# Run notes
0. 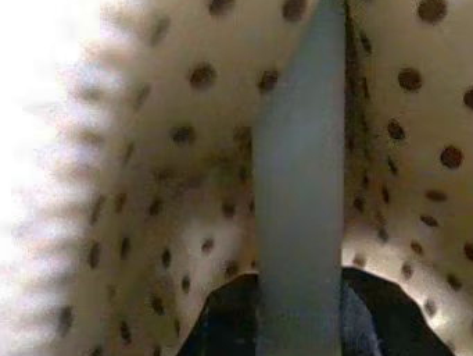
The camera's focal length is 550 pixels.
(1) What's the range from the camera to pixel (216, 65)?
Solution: ~0.067 meters
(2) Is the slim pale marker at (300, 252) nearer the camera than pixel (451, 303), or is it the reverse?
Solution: the slim pale marker at (300, 252)
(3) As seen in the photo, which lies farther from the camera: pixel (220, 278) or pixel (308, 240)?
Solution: pixel (220, 278)
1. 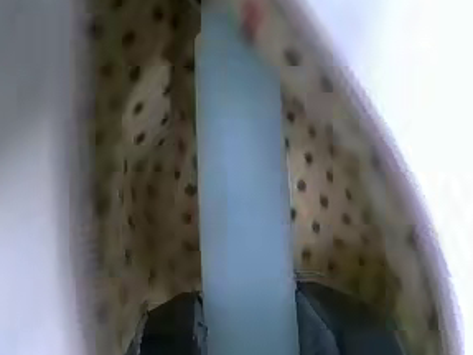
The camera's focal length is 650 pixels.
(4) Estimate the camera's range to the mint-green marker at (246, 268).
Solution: ~0.094 meters
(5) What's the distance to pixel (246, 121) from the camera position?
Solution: ~0.104 meters
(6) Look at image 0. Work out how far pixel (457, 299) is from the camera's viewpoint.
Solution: ~0.101 meters
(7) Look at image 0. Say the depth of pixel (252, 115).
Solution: ~0.076 meters
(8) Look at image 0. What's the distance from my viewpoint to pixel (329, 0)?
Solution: ~0.072 meters
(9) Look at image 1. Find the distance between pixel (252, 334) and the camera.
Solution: ~0.090 meters
